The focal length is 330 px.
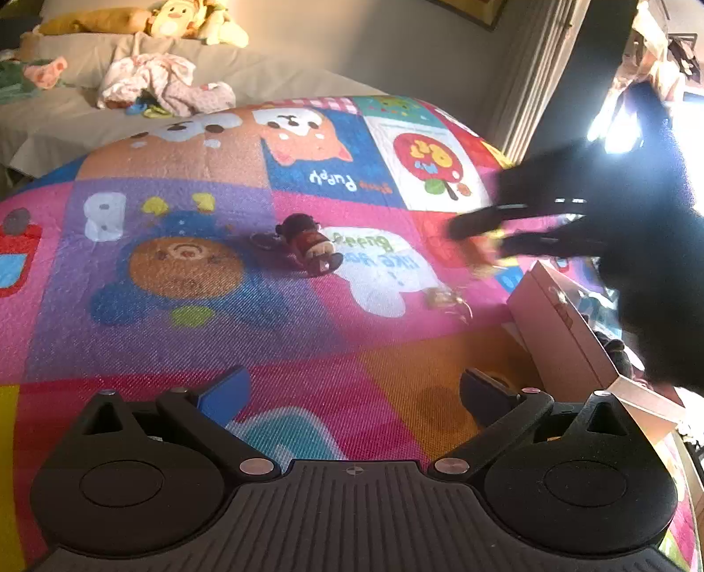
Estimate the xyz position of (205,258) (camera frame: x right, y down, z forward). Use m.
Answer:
(-0.107, -0.020, 0.224)

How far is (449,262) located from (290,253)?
225mm

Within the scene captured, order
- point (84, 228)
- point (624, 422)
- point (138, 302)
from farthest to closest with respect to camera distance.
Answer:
point (84, 228)
point (138, 302)
point (624, 422)

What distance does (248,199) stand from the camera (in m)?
0.293

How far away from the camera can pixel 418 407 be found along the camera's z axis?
0.188 m

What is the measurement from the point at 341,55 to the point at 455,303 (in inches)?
50.90

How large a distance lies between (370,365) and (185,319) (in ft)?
0.378

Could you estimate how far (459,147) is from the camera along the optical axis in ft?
1.849

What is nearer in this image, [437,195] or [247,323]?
[247,323]

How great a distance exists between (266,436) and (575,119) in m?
1.421

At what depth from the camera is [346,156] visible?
41.9 cm

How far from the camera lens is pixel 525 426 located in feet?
0.232

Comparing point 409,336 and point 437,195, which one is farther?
point 437,195

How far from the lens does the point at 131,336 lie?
144mm

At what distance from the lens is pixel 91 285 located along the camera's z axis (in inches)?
6.26

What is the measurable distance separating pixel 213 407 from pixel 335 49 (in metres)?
1.463

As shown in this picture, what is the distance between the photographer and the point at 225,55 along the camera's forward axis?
95.1 centimetres

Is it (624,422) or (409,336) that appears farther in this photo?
(409,336)

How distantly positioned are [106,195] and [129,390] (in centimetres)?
18.5

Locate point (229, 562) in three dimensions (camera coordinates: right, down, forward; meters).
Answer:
(-0.019, 0.042, 0.034)

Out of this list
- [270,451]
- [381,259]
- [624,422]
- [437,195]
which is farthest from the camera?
[437,195]

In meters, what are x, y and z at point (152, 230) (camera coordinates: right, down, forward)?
(-0.155, -0.044, 0.222)

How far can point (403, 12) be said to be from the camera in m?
1.034
